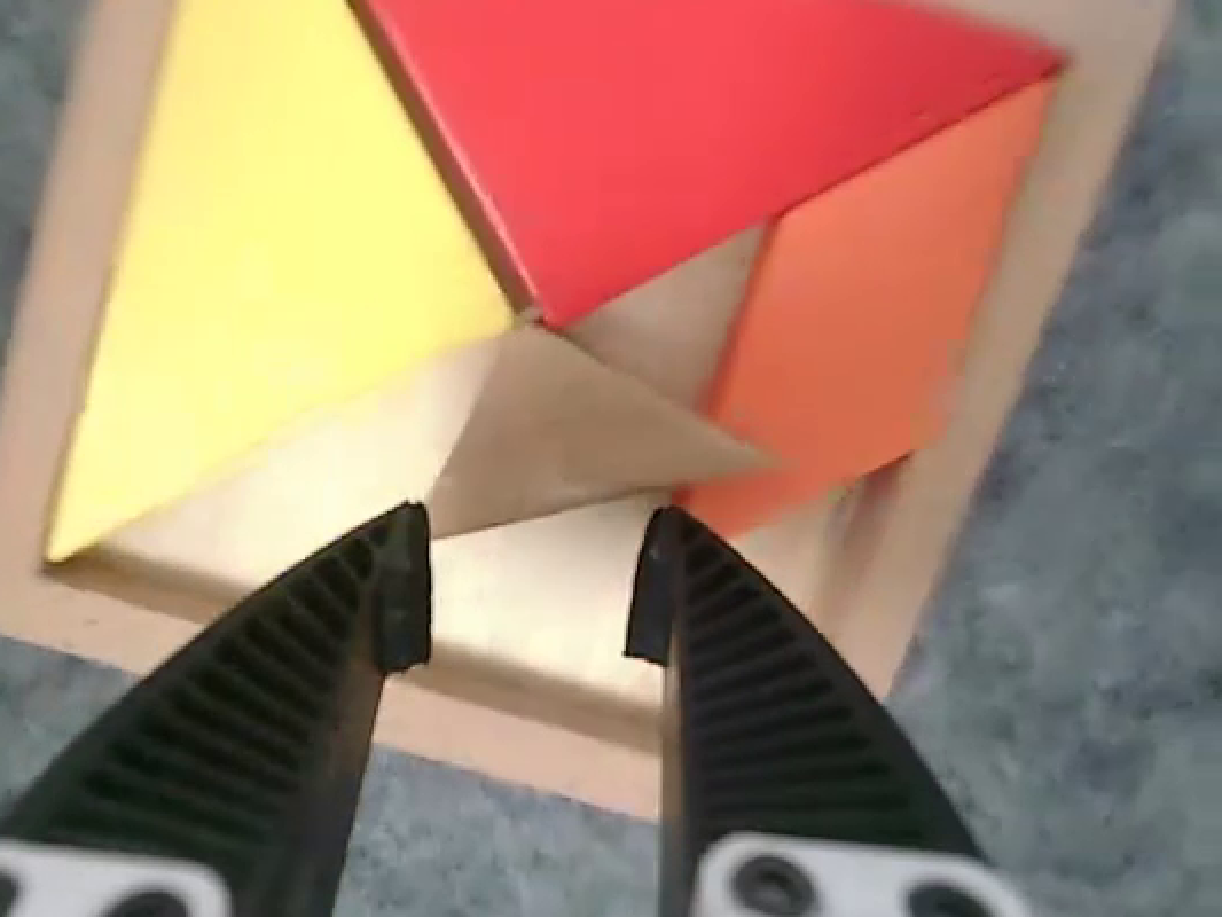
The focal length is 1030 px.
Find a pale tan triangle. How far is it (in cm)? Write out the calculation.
Pixel: (567, 432)
Endpoints: (565, 341), (600, 500)
Size in pixels = sqrt((600 - 565)**2 + (500 - 341)**2) = 163 px
Physical size ~ 2.0 cm
Distance from the camera = focal length * physical size / size in pixels = 1030 * 2.0 / 163 = 12.6 cm
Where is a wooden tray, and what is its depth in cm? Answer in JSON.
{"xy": [512, 702], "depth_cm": 14.2}
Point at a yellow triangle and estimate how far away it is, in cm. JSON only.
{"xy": [296, 260], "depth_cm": 13.0}
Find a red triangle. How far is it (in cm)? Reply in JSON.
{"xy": [643, 88], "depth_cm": 12.3}
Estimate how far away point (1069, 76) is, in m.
0.123
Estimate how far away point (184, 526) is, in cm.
14.2
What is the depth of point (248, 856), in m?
0.078
